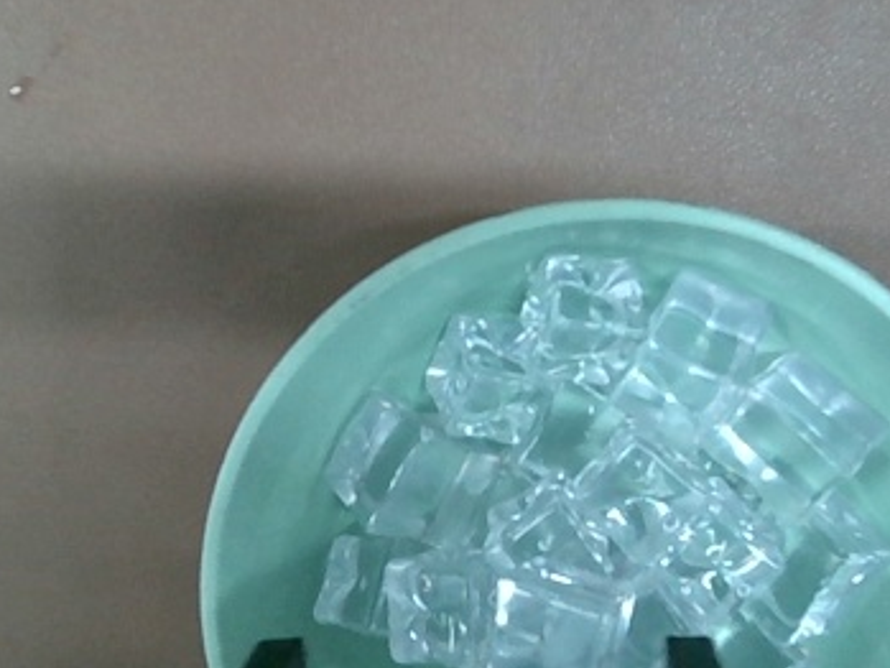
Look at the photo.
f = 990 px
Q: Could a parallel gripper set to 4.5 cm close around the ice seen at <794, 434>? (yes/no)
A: Yes
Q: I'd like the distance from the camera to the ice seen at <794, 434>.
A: Depth: 18.0 cm.
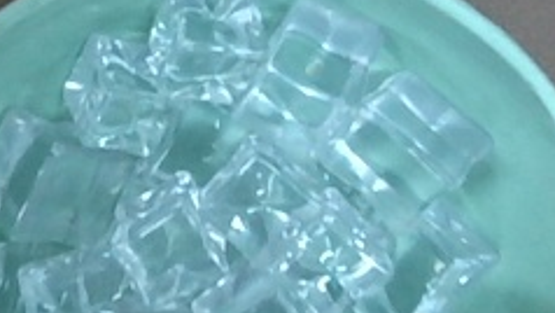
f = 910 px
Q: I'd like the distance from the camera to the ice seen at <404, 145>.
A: Depth: 17.6 cm.
